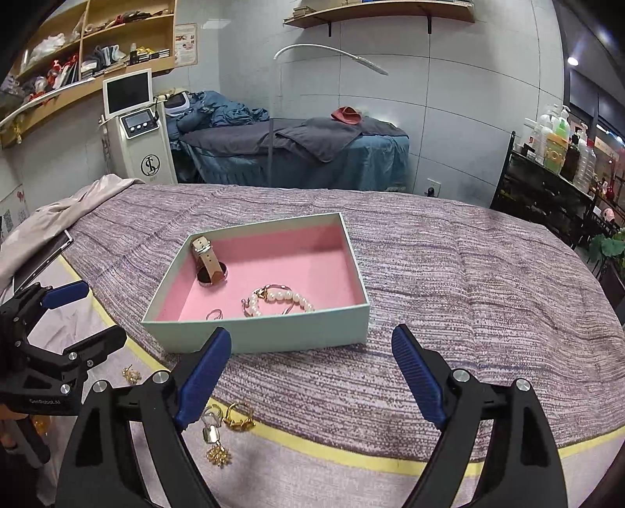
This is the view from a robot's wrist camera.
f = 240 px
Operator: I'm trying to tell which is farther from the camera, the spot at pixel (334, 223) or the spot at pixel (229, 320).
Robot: The spot at pixel (334, 223)
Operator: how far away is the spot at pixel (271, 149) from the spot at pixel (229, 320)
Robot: 75.2 cm
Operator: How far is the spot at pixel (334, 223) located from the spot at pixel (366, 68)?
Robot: 139.0 cm
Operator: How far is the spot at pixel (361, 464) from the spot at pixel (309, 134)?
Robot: 92.3 cm
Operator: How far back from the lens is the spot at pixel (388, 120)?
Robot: 117.0 cm
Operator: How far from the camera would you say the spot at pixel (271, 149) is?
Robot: 77.1 cm
